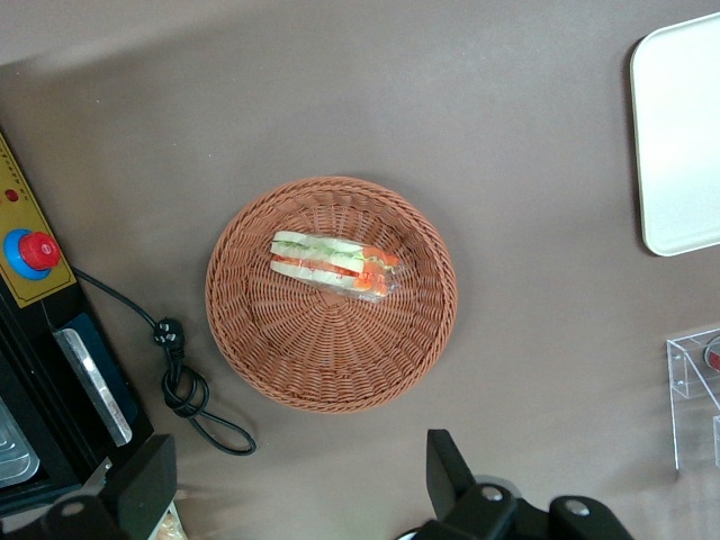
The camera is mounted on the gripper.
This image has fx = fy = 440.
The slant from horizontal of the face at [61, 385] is 89°.
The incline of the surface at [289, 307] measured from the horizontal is 2°.
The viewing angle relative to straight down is 15°.
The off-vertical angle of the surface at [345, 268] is 55°.
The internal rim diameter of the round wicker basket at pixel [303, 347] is 27.2 centimeters.
